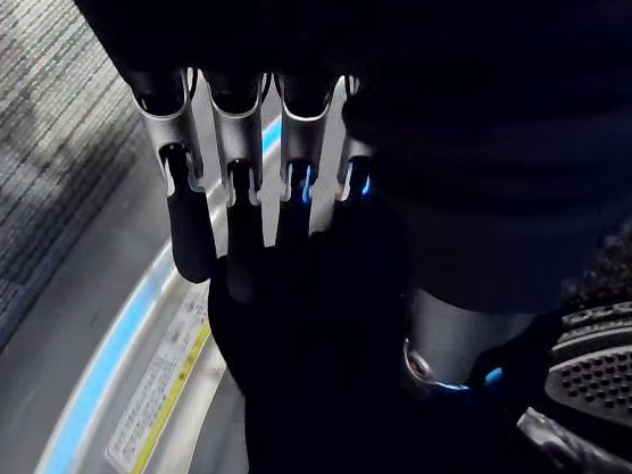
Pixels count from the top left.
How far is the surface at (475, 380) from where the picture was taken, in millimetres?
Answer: It's 102 mm away.
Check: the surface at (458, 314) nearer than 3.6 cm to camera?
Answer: No
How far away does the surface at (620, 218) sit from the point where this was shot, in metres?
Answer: It's roughly 0.066 m from the lens.
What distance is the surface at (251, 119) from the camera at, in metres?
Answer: It's about 0.116 m away.
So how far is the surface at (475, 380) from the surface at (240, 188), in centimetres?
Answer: It's about 9.9 cm.
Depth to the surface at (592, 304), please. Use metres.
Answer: Close to 0.497 m.
